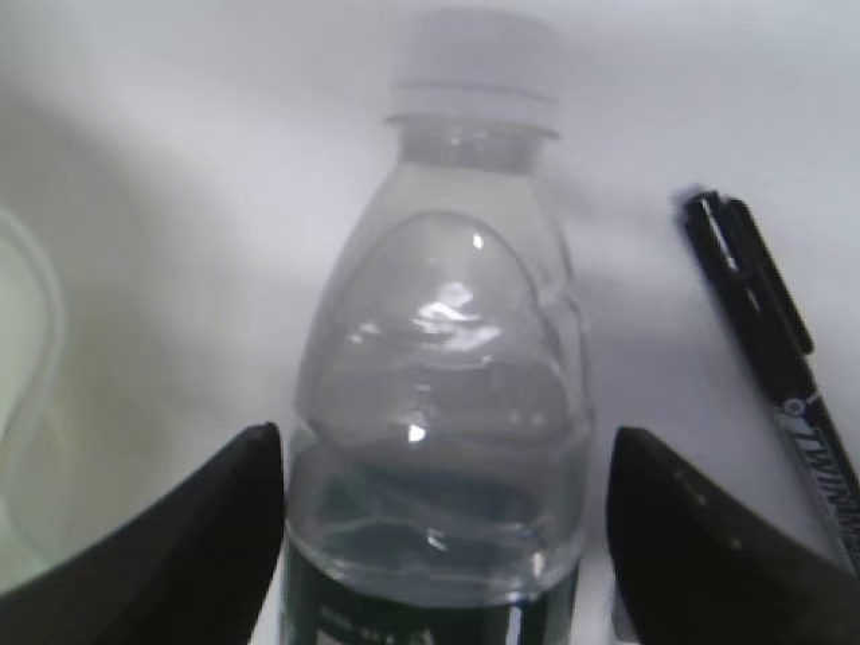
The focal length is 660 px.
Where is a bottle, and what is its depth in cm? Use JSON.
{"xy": [440, 442], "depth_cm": 15.7}
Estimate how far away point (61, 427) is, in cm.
17.0
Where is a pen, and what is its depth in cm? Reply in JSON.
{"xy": [735, 261], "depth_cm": 14.0}
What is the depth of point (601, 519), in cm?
16.2
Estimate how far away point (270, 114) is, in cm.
15.3
